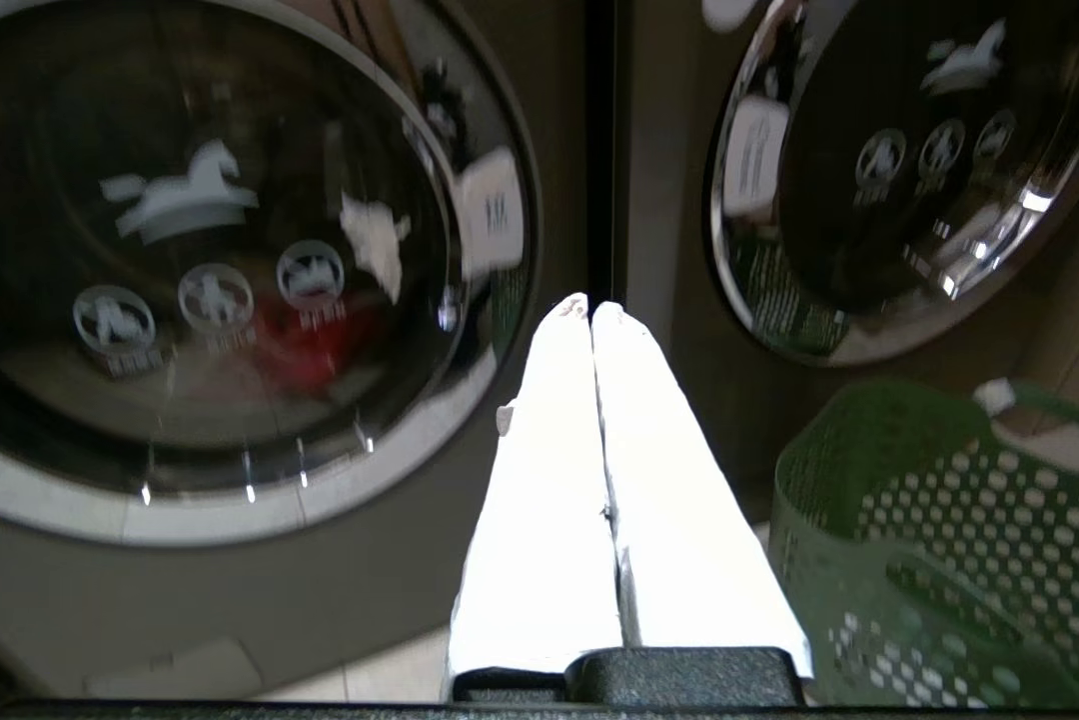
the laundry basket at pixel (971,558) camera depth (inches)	30
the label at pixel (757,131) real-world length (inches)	4
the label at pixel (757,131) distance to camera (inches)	22
